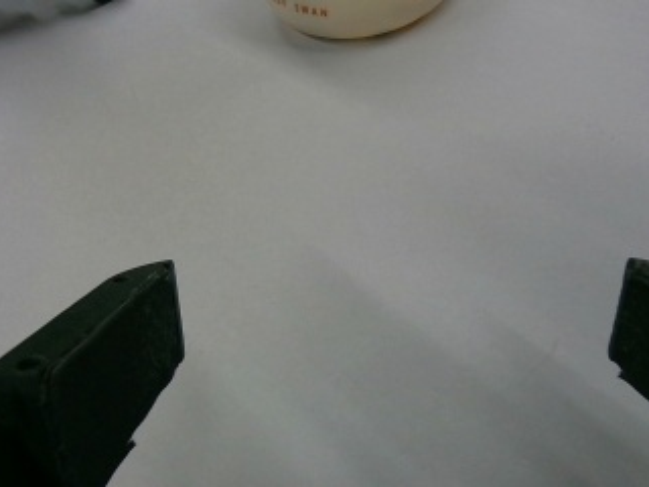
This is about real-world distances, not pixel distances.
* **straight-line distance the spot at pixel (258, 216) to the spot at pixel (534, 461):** 5 inches
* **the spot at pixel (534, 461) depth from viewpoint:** 4 inches
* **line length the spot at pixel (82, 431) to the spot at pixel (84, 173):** 7 inches
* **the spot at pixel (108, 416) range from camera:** 3 inches
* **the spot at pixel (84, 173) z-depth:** 8 inches
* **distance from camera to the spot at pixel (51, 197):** 8 inches
